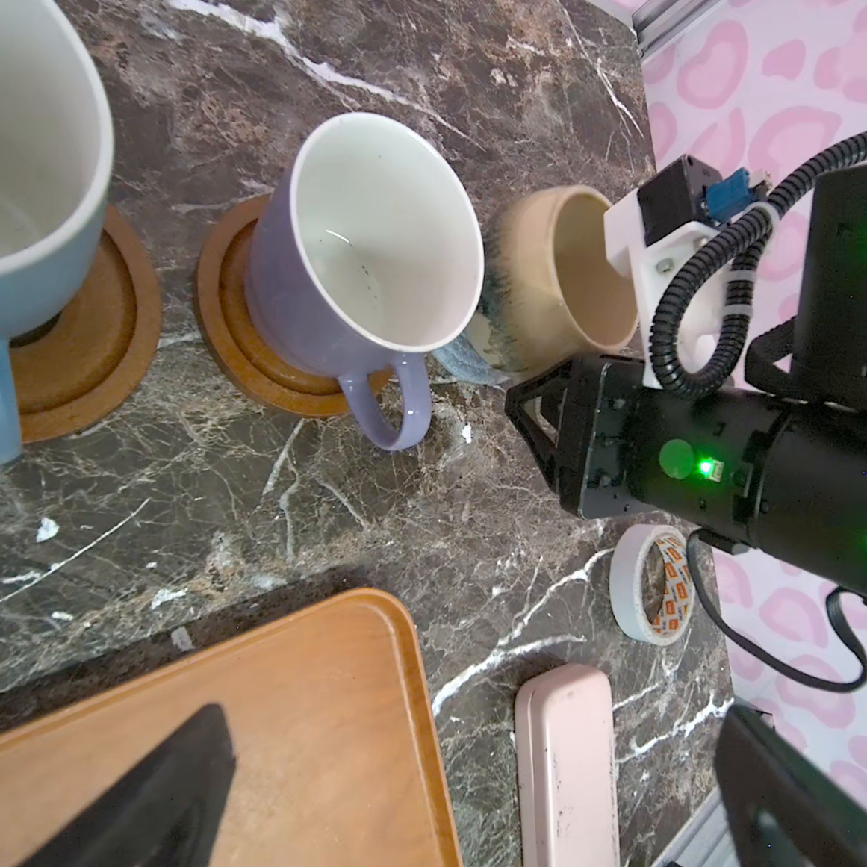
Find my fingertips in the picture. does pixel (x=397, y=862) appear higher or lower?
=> lower
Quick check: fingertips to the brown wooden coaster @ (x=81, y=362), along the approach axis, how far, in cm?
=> 13.7
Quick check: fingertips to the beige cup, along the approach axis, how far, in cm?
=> 20.0
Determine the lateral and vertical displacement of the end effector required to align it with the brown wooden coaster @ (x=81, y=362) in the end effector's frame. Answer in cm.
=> left 15.5 / up 2.5
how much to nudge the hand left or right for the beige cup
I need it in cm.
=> right 4.7
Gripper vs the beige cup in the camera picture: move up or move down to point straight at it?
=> up
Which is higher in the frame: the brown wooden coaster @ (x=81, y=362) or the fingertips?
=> the brown wooden coaster @ (x=81, y=362)
